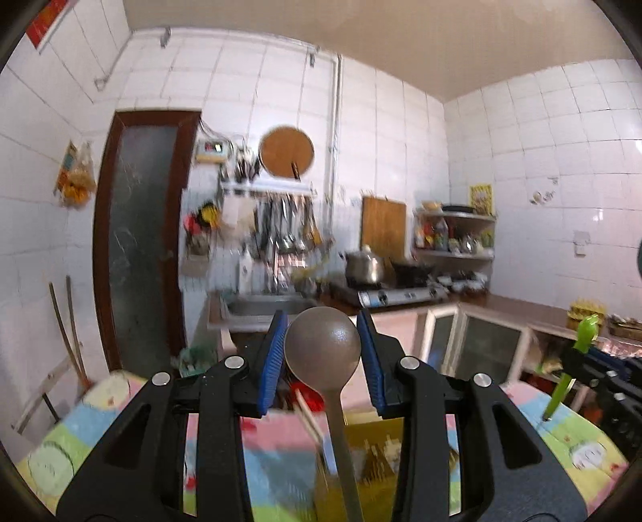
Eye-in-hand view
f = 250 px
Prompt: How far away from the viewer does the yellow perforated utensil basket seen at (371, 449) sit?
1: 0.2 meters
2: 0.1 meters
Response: 1

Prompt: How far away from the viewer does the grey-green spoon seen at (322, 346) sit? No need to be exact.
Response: 0.1 meters

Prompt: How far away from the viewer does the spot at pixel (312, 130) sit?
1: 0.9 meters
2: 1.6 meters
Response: 2

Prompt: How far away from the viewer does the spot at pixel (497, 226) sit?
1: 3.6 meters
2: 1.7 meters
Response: 2

